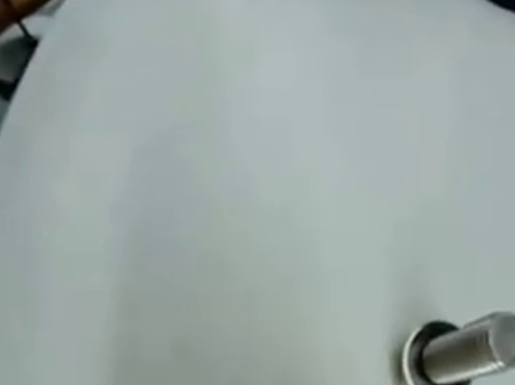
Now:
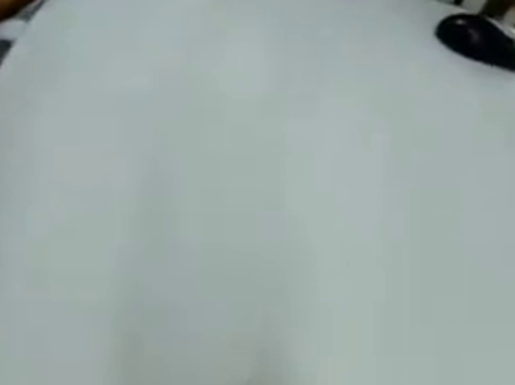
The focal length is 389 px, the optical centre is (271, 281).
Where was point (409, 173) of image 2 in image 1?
[491, 107]
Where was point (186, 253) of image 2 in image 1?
[298, 185]
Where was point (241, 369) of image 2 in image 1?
[380, 302]
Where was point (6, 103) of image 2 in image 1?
[54, 66]
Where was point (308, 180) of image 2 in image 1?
[405, 113]
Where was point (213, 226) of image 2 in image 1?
[321, 157]
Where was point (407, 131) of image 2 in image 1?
[478, 71]
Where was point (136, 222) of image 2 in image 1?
[234, 158]
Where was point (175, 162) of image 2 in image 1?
[265, 99]
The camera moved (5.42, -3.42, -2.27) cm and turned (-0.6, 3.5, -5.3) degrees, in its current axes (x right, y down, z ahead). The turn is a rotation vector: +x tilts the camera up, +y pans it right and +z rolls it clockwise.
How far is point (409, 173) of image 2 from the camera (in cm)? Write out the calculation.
Same point in image 1: (491, 107)
Lens distortion: too large to triangulate
Depth by eye ~ 24.9 cm
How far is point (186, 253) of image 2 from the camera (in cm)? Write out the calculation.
Same point in image 1: (298, 185)
Lens distortion: small
Corrected for the turn = (298, 185) rotated by (0.6, -3.5, 5.3) degrees = (283, 183)
Disparity in x = 283 - 186 = 97 px
Pixels from centre = 283 - 271 = 12 px
Depth = (focal length * move right - pixels from centre * move ahead) / disparity = (389 * 5.42 - 12 * (-2.27)) / 97 = (2108.38 - (-27.24)) / 97 = 2135.62 / 97 = 22.0 cm
